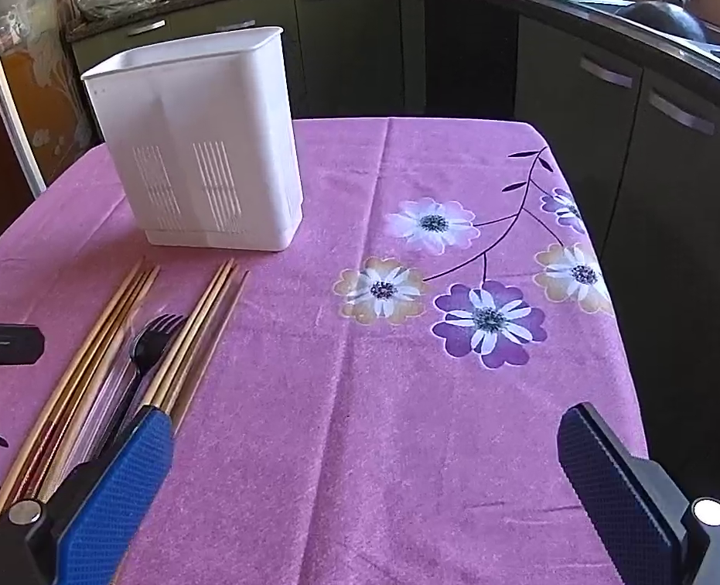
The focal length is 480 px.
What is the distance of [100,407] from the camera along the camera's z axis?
261 millimetres

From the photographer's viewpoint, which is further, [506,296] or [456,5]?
[456,5]

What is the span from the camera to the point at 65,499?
0.072 meters

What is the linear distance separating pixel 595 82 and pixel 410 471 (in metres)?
0.771

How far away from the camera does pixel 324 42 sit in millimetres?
1657

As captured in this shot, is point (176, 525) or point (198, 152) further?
point (198, 152)

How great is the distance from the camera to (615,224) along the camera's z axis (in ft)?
2.541

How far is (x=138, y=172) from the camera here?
1.069 ft

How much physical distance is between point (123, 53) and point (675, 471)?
0.999m

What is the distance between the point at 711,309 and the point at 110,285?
75.2cm

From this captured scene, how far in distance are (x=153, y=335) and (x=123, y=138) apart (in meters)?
0.145

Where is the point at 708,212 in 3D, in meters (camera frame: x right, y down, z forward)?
(0.490, -0.110, 0.534)

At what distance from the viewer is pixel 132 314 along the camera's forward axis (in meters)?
0.319

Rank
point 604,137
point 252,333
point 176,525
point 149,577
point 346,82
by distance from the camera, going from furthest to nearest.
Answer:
point 346,82, point 604,137, point 252,333, point 176,525, point 149,577

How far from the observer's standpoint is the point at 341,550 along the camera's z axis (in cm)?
19.5

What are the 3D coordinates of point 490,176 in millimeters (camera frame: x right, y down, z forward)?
(121, -107, 421)

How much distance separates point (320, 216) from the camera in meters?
0.391

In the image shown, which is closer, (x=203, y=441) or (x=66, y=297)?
(x=203, y=441)

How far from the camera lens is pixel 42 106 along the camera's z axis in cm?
123.4

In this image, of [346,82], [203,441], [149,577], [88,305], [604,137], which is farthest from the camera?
[346,82]

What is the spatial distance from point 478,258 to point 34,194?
1.391 m

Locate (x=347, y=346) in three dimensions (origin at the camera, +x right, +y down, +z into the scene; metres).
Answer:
(-0.007, 0.032, 0.287)

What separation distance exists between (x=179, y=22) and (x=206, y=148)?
1.571 meters
